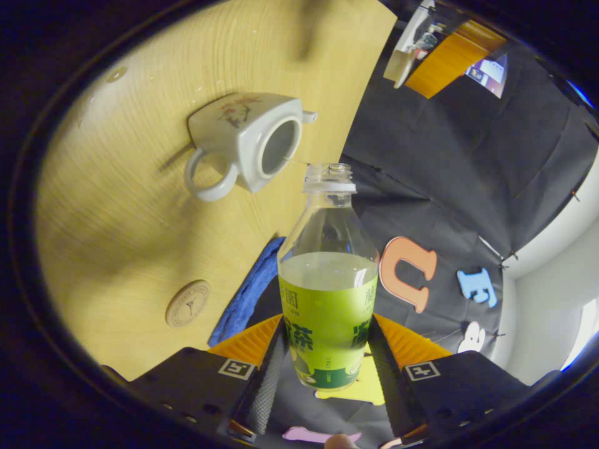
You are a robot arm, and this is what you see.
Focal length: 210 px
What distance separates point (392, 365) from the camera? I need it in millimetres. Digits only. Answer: 64
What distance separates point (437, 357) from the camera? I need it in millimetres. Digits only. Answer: 58
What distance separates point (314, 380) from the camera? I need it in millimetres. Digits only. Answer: 104
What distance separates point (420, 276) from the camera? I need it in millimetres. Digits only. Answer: 720
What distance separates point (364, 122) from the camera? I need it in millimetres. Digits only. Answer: 760
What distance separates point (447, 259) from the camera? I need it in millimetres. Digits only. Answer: 809
